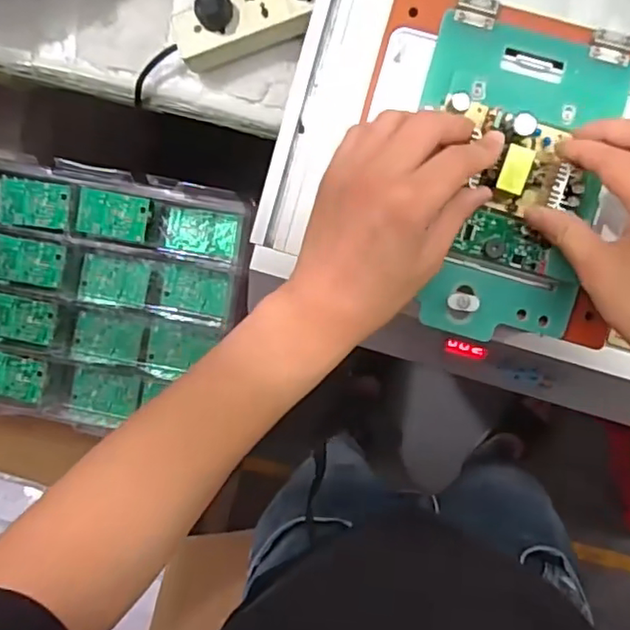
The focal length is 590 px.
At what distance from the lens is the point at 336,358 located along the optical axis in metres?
0.340

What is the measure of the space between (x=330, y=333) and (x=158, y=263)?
586 mm

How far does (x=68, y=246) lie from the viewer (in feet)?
2.786

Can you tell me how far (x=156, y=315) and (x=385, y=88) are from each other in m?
0.585

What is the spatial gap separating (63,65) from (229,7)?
0.648ft

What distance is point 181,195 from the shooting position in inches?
32.88

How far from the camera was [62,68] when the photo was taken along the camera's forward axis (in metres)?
0.634

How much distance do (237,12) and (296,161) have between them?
0.210 meters

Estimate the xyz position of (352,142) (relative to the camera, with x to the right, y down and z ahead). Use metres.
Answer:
(0.023, -0.100, 0.336)

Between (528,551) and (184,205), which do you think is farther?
(184,205)

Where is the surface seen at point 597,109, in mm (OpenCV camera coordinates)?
(183, -133, 365)

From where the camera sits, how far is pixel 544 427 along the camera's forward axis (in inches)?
51.71

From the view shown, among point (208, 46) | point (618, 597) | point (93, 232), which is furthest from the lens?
point (618, 597)

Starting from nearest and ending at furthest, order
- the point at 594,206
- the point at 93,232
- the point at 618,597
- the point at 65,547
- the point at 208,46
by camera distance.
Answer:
the point at 65,547 → the point at 594,206 → the point at 208,46 → the point at 93,232 → the point at 618,597

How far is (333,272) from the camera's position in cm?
32.9

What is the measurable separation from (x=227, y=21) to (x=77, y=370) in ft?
1.817

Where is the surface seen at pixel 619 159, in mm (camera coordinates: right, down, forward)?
(166, -85, 307)

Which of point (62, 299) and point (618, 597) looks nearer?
point (62, 299)

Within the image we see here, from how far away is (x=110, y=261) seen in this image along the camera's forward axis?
0.871m

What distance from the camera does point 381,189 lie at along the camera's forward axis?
0.298m

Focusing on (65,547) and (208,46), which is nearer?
(65,547)

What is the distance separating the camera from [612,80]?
0.363m

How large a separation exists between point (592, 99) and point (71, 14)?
53.3 cm
